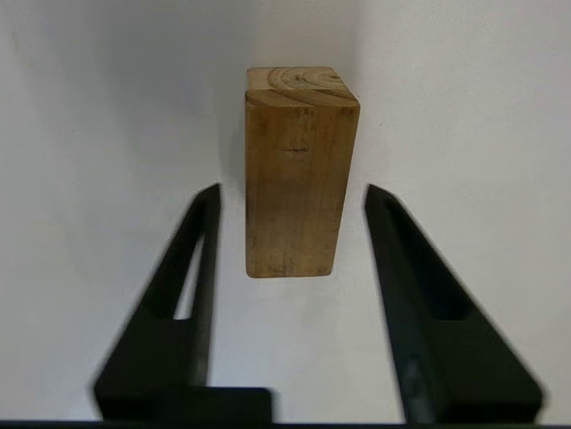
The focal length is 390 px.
What's the distance between the surface at (x=393, y=18) and the surface at (x=505, y=238)? No need to be exact.
0.14 meters
Guess how far the surface at (x=157, y=72) is from the lens. No need to be exact.
0.15 meters
How far is the surface at (x=308, y=341) to the surface at (x=525, y=279)? No need to be exact.
0.14 meters
From where this photo was taken, how far away is the surface at (x=525, y=279)? No need to be exact.
0.25 meters
What is the depth value of the surface at (x=308, y=341)? No need to be exact.
0.25 meters
What's the range from the camera to the surface at (x=505, y=238)? No need to be exact.
0.23 meters
